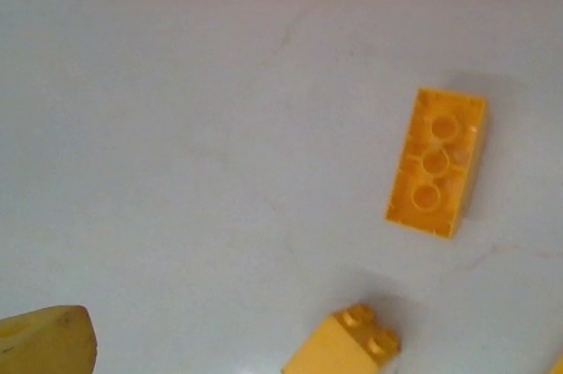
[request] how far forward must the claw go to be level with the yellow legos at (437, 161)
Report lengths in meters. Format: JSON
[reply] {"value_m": 0.127}
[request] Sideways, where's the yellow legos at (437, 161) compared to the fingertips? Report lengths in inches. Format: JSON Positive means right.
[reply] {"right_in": 1.8}
